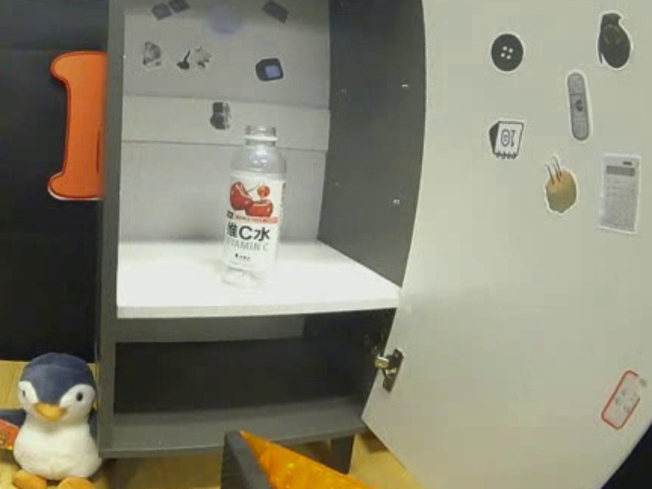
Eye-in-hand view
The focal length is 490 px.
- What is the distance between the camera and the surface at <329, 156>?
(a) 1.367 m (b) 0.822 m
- (b) 0.822 m
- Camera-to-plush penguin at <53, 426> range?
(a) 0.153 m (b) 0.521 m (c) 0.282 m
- (b) 0.521 m
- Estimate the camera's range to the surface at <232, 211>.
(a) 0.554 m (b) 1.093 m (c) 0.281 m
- (a) 0.554 m
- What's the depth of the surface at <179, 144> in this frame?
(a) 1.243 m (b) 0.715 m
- (b) 0.715 m
